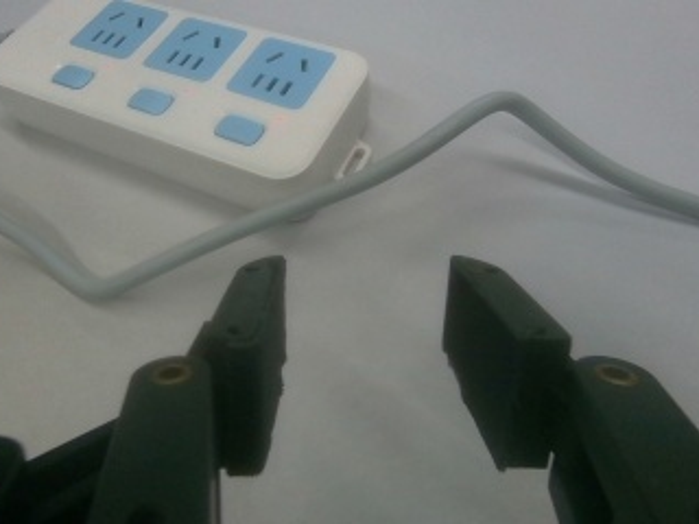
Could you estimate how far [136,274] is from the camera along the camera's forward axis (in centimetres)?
17.4

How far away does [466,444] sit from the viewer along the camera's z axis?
14.8cm

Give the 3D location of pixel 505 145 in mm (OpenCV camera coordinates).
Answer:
(66, -50, 205)

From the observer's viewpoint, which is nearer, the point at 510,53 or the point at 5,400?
the point at 5,400

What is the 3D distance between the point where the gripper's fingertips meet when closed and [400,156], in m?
0.07

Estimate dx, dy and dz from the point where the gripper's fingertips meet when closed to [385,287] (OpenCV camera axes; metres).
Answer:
(0.010, 0.003, 0.062)

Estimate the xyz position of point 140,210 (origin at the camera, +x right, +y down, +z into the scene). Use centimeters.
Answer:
(-8.7, -2.2, 19.4)

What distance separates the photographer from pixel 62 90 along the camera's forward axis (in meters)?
0.19

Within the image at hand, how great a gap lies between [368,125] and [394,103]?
1.8cm

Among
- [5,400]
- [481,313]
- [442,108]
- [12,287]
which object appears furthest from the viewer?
[442,108]

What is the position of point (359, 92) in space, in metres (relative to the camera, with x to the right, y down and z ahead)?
(0.004, -0.066, 0.186)

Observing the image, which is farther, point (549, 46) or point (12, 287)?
point (549, 46)

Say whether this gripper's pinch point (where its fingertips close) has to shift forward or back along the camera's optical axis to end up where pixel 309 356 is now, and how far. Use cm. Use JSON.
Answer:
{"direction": "forward", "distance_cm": 5.0}

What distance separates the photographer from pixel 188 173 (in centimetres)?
18.5

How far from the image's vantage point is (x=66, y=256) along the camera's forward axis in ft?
0.61

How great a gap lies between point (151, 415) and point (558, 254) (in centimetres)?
15.9

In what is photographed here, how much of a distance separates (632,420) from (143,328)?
154mm

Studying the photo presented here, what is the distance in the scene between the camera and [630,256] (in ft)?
0.58

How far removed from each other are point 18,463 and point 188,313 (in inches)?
4.65

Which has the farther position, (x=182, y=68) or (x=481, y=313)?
(x=182, y=68)

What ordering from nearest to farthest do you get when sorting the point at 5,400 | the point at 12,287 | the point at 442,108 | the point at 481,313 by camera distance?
1. the point at 481,313
2. the point at 5,400
3. the point at 12,287
4. the point at 442,108

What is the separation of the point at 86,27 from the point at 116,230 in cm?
9.9

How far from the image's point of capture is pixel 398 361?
0.16 m

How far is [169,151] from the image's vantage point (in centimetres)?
17.8

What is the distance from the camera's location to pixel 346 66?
0.620 ft

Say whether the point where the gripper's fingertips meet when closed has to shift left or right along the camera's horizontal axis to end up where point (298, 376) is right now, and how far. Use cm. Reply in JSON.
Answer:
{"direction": "left", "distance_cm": 2.0}
